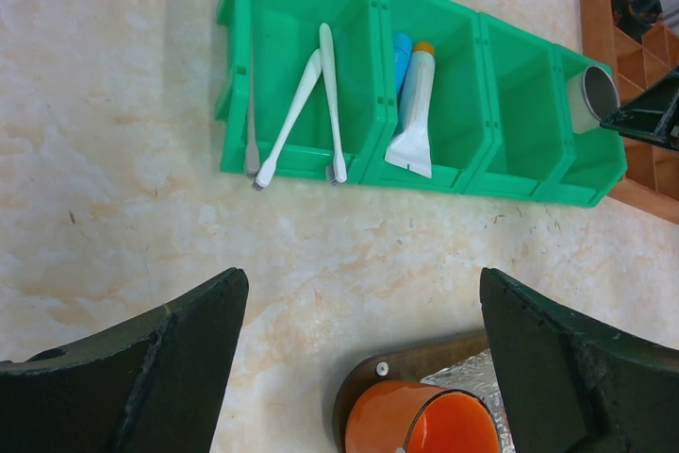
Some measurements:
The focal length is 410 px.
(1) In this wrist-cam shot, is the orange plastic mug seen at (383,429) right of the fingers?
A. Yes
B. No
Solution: A. Yes
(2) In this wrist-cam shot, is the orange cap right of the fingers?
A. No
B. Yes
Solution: B. Yes
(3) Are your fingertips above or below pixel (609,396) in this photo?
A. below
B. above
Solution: B. above
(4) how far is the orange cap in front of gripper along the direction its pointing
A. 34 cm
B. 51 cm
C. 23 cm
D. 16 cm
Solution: A. 34 cm
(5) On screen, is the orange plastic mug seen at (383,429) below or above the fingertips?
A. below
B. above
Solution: A. below
